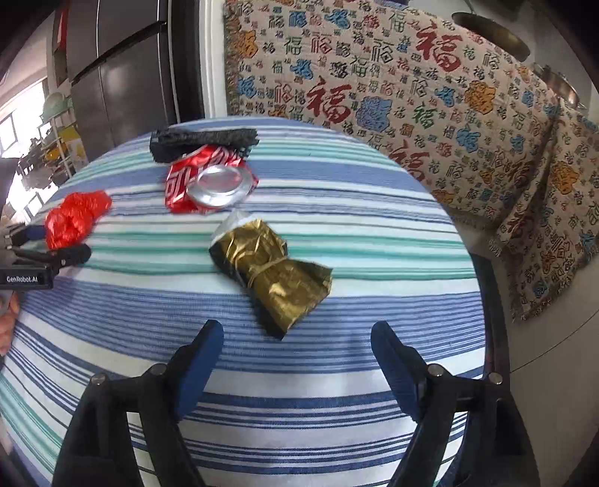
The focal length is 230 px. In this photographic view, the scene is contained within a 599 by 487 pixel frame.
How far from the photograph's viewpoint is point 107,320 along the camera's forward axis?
122 mm

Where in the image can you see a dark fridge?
[124,75]

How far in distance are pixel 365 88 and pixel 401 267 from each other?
19.60 inches

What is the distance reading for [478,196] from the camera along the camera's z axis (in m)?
0.519

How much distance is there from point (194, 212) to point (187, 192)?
0.021 m

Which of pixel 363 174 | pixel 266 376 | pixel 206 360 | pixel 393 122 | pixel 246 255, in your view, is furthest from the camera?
pixel 393 122

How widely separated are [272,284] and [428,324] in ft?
0.379

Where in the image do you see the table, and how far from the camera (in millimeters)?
(337, 393), 112 millimeters

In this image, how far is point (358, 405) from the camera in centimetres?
10.7

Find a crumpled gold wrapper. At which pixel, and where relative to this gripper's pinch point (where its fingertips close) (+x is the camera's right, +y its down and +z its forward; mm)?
[273,277], offset (-14, -26, 1)

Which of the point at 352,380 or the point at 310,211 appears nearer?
the point at 352,380

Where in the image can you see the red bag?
(75,217)

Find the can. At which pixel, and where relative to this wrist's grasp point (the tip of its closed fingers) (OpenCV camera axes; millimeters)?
(210, 184), offset (-81, -105, 67)

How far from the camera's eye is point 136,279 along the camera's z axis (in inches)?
5.82

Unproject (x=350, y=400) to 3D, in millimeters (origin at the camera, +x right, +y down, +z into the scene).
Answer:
(31, 80, 109)

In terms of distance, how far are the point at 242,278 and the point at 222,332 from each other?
0.038 meters

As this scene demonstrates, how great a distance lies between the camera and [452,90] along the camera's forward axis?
34.3cm

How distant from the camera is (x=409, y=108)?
0.431m

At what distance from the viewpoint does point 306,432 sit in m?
0.097

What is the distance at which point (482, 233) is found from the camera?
0.613 metres

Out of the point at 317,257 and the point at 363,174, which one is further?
the point at 363,174

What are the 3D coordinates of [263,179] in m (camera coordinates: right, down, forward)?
(-0.035, -0.087, 0.244)
